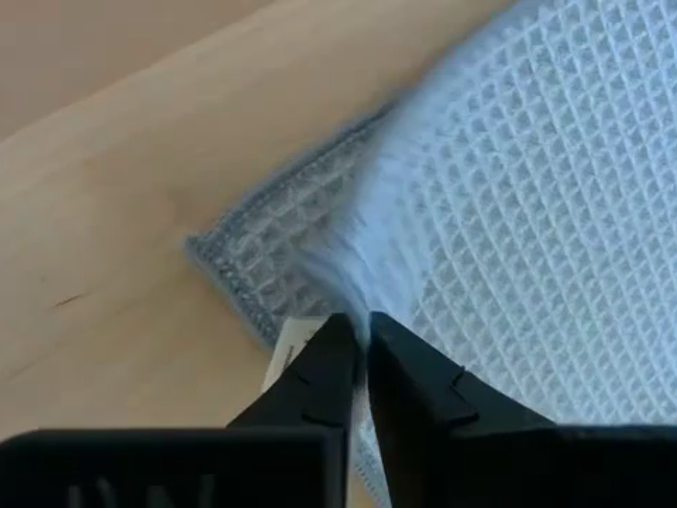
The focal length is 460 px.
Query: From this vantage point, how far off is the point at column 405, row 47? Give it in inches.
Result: 5.0 inches
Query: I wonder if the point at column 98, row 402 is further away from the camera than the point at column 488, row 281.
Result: no
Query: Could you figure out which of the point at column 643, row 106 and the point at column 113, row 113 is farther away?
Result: the point at column 643, row 106
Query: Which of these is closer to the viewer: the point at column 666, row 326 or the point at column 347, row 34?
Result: the point at column 347, row 34
